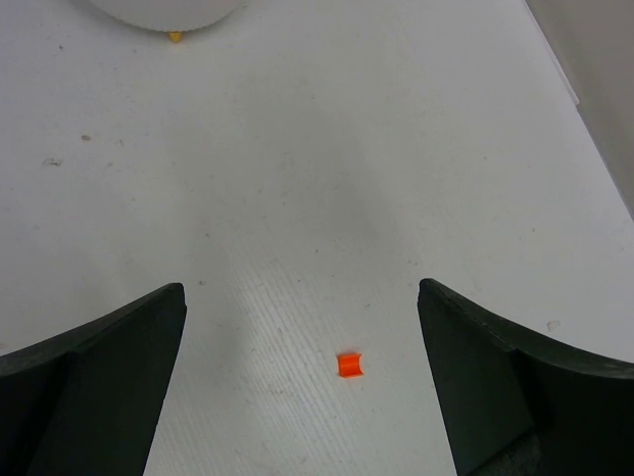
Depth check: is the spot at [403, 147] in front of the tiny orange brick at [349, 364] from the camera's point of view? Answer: No
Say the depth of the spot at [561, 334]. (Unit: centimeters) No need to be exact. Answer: 38
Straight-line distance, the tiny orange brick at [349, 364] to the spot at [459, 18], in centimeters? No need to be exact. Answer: 37
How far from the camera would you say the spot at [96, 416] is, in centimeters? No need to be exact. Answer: 9
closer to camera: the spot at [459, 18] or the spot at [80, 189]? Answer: spot at [80, 189]
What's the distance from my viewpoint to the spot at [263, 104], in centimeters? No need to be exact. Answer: 33
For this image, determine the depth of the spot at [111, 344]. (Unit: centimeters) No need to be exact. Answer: 10
